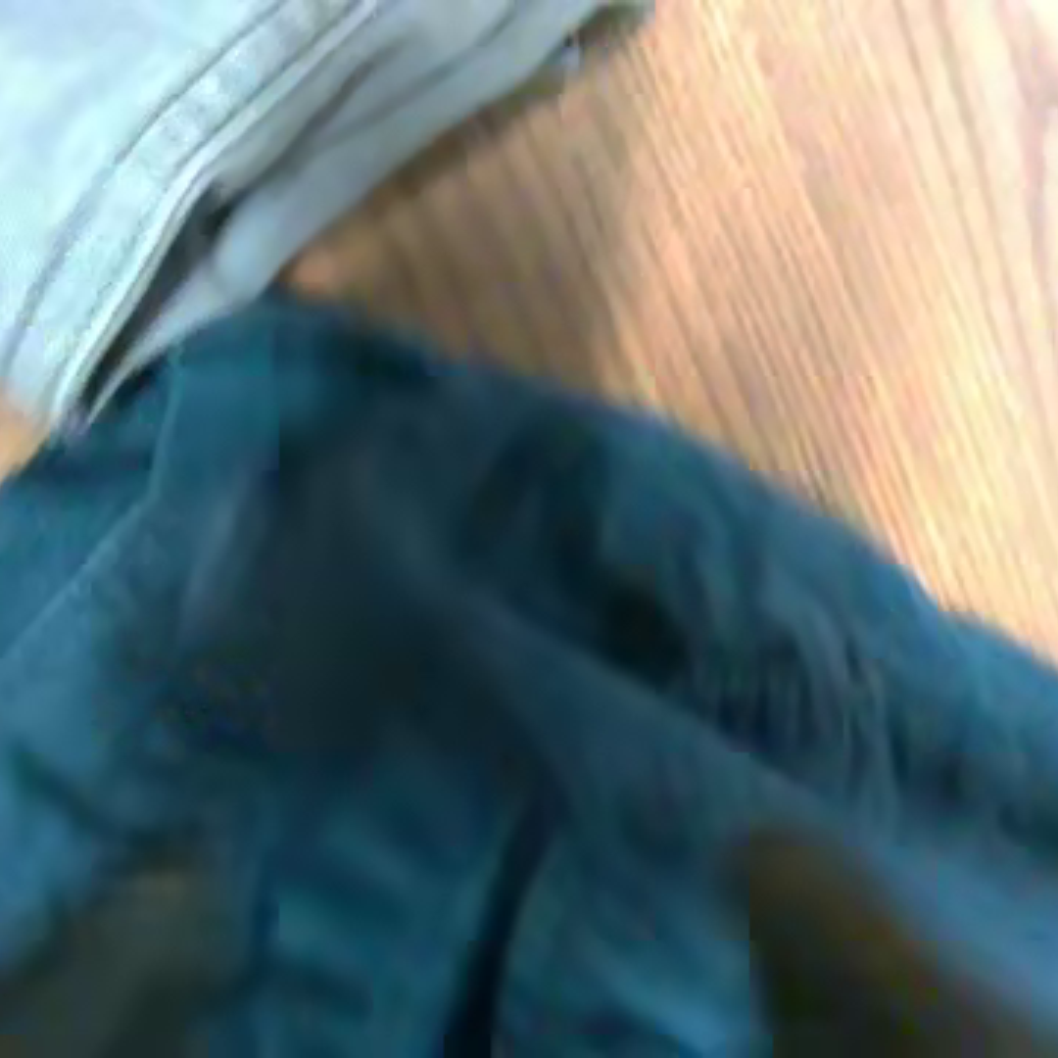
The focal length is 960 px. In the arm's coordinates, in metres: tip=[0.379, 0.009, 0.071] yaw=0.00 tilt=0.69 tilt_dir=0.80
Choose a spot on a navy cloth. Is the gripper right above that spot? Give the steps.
Navy cloth: at (380, 642)
Spot straight below the gripper: (237, 734)
Offset right in the image ≈ 0.027 m
Offset up in the image ≈ 0.015 m
Image right, in the arm's axes = (cos(yaw), sin(yaw)) = (cos(0.00), sin(0.00)) = (1.000, 0.000)
Image up, in the arm's axes = (-sin(yaw), cos(yaw)) = (0.000, 1.000)
Move = offset right × image right + offset up × image up = 0.027 × (1.000, 0.000) + 0.015 × (0.000, 1.000) = (0.027, 0.015) m
Target = tip + move = (0.379, 0.009) + (0.027, 0.015) = (0.406, 0.024) m
Length of the move = √(0.027² + 0.015²) = 0.031 m
Lined up (within 0.02 m)? 0.031 ≥ 0.02, so no
